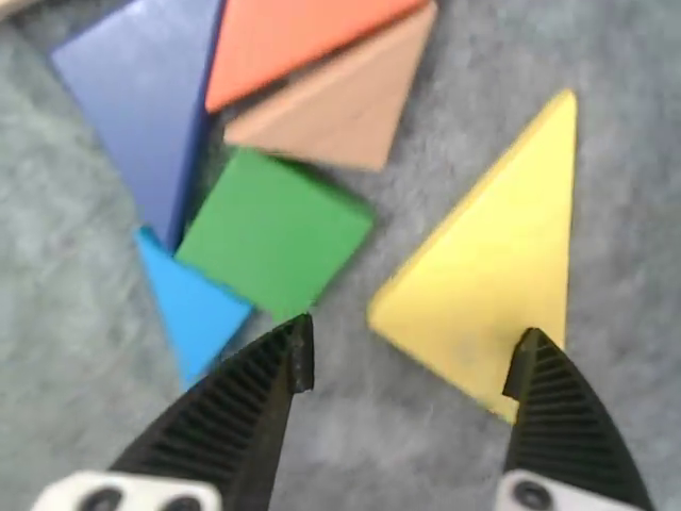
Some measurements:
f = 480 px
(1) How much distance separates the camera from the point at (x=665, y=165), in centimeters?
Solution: 11.5 cm.
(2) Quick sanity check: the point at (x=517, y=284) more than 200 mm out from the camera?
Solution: No.
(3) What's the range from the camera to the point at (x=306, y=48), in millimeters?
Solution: 102 mm.
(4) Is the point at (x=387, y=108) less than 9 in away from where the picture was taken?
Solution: Yes.
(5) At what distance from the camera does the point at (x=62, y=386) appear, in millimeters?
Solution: 153 mm.
